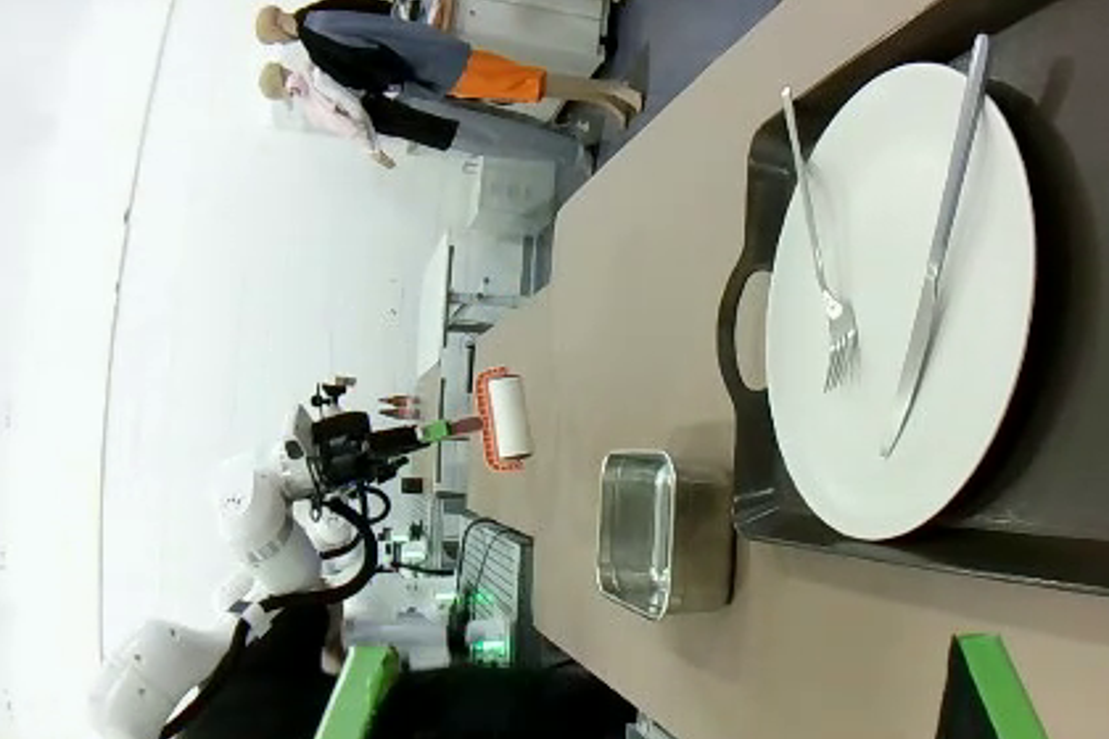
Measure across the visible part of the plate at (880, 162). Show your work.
Real size ≈ 25.4 cm
Edge pixels: (864, 536), (936, 66)
Apparent size = √((936 − 864)² + (536 − 66)²) = 475 px
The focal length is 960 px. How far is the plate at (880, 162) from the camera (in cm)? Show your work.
Distance from the camera = focal length × real size ÷ apparent size = 960 × 25.4 ÷ 475 = 51.3 cm
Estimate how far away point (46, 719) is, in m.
4.383
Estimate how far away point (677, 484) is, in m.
0.686
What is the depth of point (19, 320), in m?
4.513
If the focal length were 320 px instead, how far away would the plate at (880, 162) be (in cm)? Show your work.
Distance from the camera = focal length × real size ÷ apparent size = 320 × 25.4 ÷ 475 = 17.1 cm
